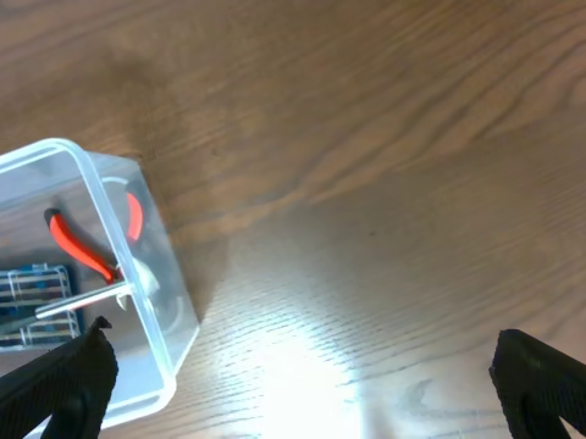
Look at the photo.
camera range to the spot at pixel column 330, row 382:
35 cm
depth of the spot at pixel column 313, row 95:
32 cm
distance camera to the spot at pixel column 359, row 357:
35 cm
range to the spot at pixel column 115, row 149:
34 cm
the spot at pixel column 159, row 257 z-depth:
33 cm
